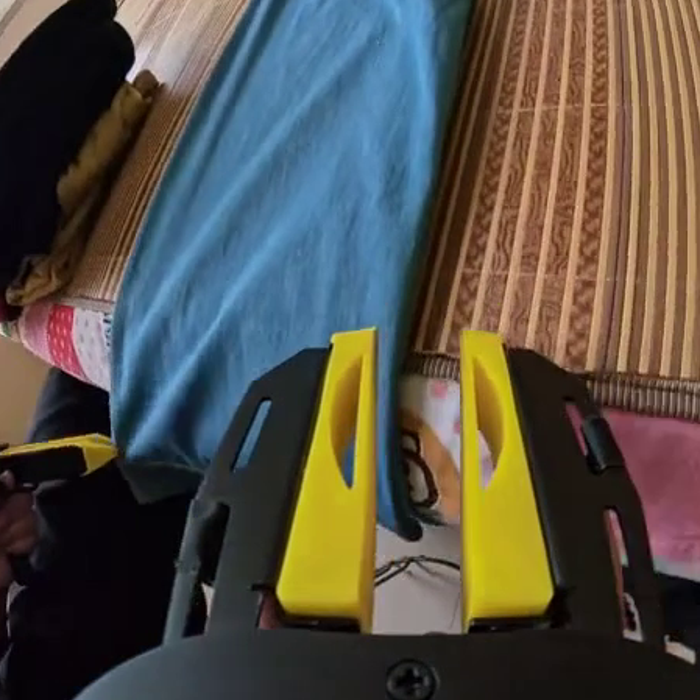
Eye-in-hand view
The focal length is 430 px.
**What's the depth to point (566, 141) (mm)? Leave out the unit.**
210

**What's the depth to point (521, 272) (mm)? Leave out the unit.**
208

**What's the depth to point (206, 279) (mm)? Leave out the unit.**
338

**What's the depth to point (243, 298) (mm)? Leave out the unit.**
303

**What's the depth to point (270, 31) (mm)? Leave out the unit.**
405

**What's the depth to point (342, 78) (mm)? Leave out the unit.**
315

